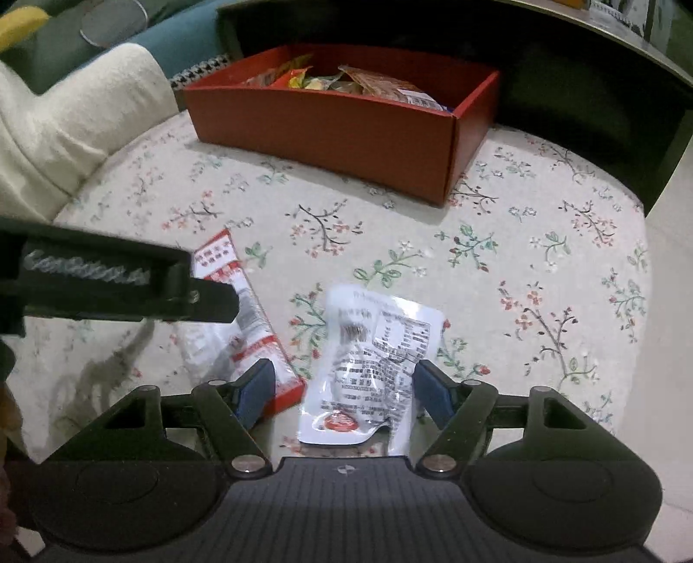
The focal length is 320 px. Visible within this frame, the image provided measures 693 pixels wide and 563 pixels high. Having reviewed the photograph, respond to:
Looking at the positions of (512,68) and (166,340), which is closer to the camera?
(166,340)

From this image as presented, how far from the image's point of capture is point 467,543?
0.035m

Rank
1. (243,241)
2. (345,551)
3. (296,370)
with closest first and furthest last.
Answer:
1. (345,551)
2. (296,370)
3. (243,241)

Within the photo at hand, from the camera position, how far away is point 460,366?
162 millimetres

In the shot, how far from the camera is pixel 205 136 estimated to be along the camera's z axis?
11.87 inches

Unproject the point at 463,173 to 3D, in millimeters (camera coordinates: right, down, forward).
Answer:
(96, -97, 239)

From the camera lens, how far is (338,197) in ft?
0.766

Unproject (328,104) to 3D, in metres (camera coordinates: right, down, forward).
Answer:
(-0.012, -0.130, 0.196)

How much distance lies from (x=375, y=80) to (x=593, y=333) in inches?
10.93

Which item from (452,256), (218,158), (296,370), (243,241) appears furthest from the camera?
(218,158)

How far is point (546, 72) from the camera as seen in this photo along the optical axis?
21.0cm

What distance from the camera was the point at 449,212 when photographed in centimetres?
21.7

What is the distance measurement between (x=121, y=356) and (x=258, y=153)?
0.214 m

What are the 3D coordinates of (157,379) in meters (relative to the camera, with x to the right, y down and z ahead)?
(-0.119, 0.055, 0.175)

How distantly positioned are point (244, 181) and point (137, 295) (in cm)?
21.1

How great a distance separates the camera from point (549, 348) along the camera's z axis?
0.521 ft

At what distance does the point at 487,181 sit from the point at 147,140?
1.403 feet

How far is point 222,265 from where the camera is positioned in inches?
7.84

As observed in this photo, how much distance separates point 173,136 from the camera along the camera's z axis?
0.343 meters

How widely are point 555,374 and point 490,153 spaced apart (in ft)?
0.663

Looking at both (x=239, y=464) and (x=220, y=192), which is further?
(x=220, y=192)

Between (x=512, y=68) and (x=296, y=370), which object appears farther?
(x=512, y=68)

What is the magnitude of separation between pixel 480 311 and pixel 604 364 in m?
0.091
